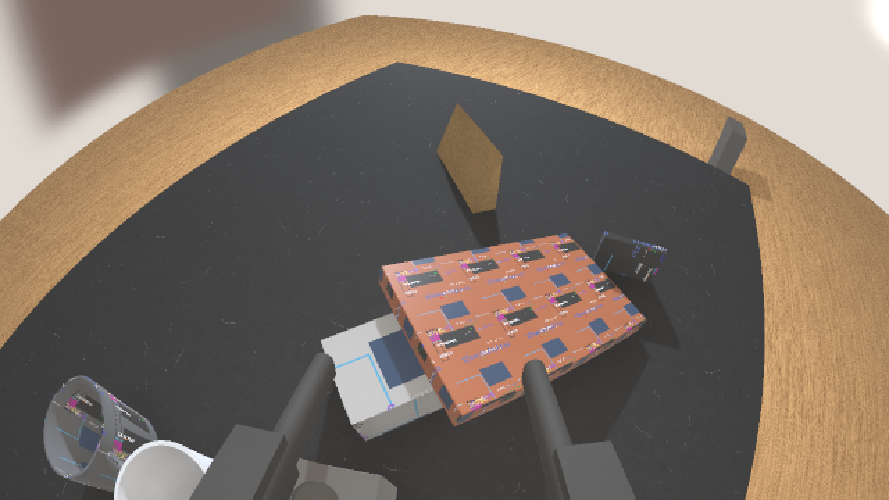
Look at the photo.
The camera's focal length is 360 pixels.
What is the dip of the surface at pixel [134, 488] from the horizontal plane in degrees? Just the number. 90
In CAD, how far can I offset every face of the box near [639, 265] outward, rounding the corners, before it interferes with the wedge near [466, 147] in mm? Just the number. 119
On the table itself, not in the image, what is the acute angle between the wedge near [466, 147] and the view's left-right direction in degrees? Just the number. 72
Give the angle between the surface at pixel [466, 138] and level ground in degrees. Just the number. 69
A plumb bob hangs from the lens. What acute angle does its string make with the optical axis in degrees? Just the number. 43
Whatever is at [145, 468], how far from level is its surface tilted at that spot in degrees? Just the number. 90
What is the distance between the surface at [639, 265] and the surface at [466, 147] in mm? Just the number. 230
